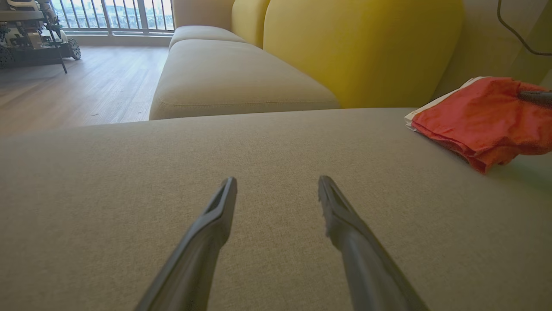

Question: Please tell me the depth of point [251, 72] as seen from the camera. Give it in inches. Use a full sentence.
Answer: Relative to the camera, point [251, 72] sits at a depth of 27.8 inches.

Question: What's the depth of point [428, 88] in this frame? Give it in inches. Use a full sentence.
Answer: The camera is separated from point [428, 88] by 27.3 inches.

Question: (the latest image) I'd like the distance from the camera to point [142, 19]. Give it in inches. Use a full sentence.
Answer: The distance from the camera to point [142, 19] is 117.7 inches.

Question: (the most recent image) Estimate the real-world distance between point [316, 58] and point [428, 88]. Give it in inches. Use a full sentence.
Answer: Between point [316, 58] and point [428, 88], the distance is 16.5 inches.

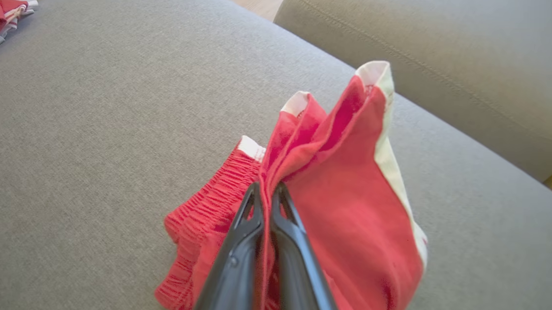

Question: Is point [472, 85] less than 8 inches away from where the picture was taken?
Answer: no

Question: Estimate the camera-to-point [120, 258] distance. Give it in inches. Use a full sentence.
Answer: The camera sees point [120, 258] at a depth of 6.9 inches.

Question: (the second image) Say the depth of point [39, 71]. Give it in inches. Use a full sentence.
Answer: Point [39, 71] lies at roughly 10.1 inches from the camera.

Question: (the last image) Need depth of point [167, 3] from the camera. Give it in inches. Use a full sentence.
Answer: Point [167, 3] sits 13.6 inches from the camera.

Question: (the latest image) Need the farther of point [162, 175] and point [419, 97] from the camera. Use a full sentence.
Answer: Ranking point [162, 175] and point [419, 97] by depth, the farther comes out as point [419, 97].

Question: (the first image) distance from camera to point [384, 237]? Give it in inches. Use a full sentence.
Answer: Measured from the camera, point [384, 237] is 7.4 inches away.

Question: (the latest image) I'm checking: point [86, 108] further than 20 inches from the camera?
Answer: no

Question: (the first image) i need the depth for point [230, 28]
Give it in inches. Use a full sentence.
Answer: Point [230, 28] appears at a camera distance of 94.4 inches.

